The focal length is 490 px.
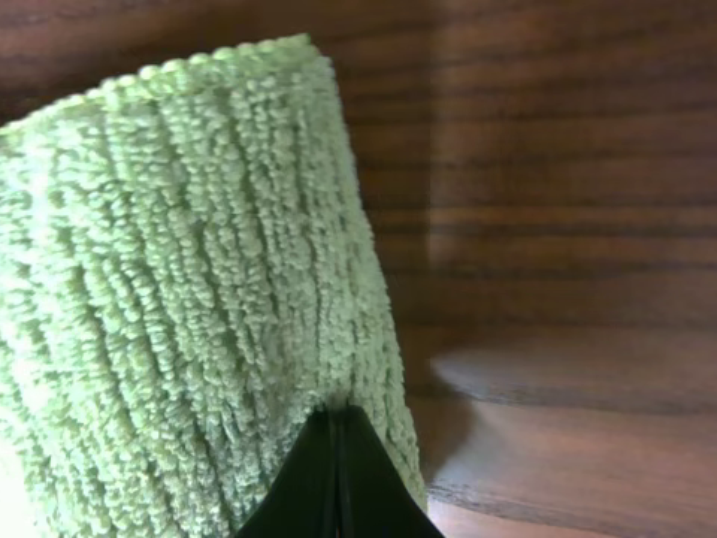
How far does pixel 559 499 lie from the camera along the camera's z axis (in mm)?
107

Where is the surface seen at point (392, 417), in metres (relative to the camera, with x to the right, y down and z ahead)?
(0.007, 0.030, 0.099)

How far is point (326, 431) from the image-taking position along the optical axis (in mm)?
81

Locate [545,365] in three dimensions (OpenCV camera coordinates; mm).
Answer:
(37, 19, 98)

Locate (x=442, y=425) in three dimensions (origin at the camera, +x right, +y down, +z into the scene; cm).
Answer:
(1.8, 3.4, 10.8)

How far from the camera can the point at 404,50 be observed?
3.40 inches

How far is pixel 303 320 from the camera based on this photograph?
0.090m

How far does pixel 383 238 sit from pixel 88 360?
59 millimetres

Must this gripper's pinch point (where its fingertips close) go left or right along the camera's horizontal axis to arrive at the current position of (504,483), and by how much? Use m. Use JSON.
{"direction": "right", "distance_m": 0.038}

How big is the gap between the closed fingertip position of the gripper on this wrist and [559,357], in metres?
0.048

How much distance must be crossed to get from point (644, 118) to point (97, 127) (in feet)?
0.296

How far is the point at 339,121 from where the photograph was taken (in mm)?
88

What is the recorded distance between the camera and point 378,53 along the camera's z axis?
87 millimetres

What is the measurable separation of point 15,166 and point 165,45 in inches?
1.50

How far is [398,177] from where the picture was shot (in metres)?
0.093

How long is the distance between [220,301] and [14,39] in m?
0.079

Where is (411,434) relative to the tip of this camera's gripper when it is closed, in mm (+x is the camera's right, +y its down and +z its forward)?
(17, 1, 9)

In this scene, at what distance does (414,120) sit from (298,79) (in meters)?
0.022

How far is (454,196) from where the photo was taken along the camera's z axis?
9.2 cm

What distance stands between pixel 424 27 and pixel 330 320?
55 mm

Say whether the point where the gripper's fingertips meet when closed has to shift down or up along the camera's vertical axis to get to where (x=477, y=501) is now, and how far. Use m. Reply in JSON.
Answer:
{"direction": "down", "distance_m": 0.018}

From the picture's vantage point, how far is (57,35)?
10.0cm
